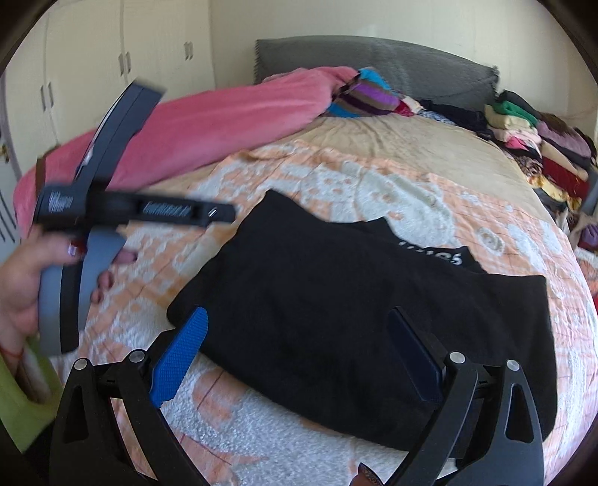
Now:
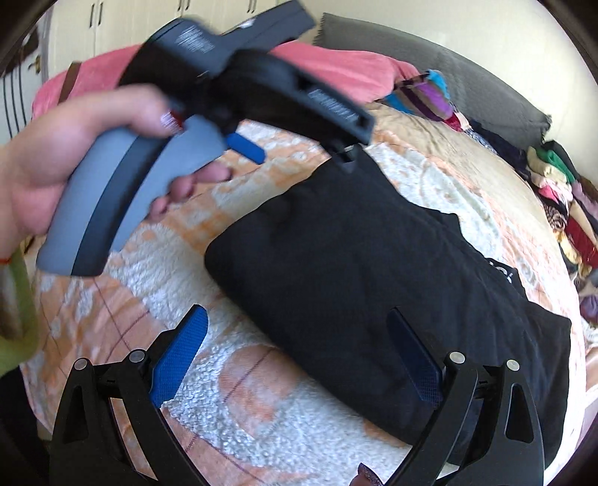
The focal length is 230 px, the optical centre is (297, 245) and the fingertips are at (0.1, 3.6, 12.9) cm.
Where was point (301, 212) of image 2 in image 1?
[230, 267]
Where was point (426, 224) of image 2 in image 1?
[345, 240]
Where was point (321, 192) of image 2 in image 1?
[244, 245]
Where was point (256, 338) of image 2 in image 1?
[213, 364]
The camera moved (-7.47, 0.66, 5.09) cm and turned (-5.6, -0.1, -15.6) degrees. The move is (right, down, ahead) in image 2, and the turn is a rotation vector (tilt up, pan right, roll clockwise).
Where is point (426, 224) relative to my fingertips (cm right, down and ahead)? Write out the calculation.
Same point in image 1: (345, 240)
Lens distortion: too large to triangulate
Depth by eye ≈ 21.0 cm
Right of the camera ≈ 13.4 cm
Down from the camera ≈ -2.2 cm
Offset = (right, down, depth) − fingertips = (13.4, -2.2, 21.0) − (0.1, 3.6, 12.9) = (13.3, -5.8, 8.1) cm
Between the fingers? no
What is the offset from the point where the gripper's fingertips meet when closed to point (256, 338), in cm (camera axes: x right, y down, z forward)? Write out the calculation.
Same point in image 1: (213, 364)
Lens distortion: too large to triangulate
Depth by eye ≈ 13.9 cm
Right of the camera ≈ -2.6 cm
Down from the camera ≈ 6.0 cm
Offset = (right, down, depth) − fingertips = (-2.6, 6.0, 13.9) − (0.1, 3.6, 12.9) = (-2.7, 2.4, 1.0) cm
Between the fingers? no
